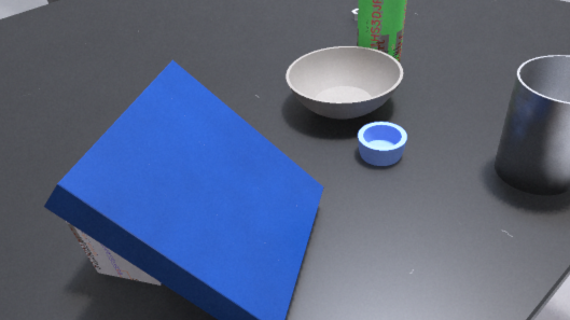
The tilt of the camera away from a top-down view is 51 deg.
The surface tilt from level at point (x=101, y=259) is 90 deg.
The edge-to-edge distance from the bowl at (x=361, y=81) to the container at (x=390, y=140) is 0.7 inches.
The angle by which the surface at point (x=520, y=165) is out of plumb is 3 deg.
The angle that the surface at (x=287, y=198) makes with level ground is 45 deg.
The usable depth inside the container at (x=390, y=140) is 0.7 inches.
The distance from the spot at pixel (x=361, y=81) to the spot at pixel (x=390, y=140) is 4.4 inches.
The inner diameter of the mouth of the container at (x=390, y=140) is 1.4 inches.
